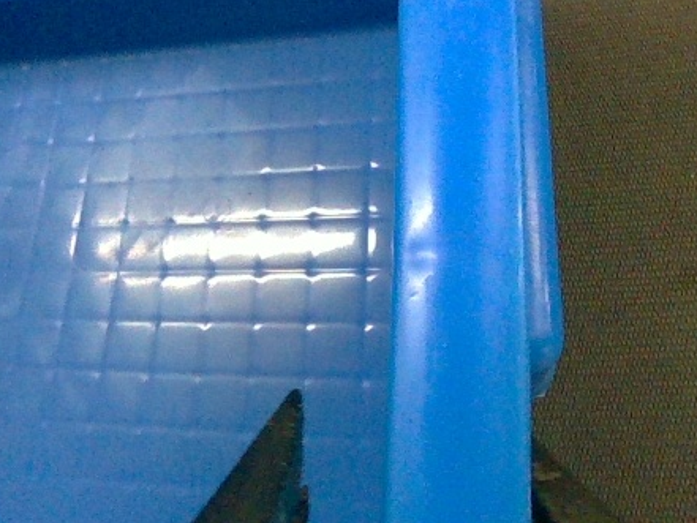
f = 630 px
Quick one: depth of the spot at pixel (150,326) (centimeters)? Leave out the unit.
24.3
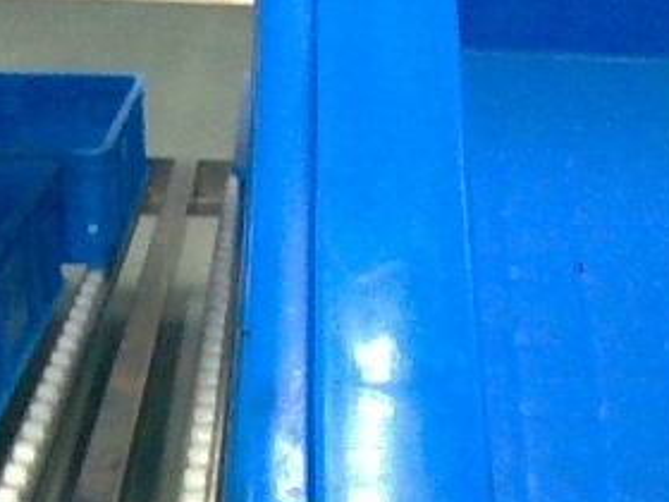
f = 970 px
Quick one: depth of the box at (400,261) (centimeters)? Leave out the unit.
9.2
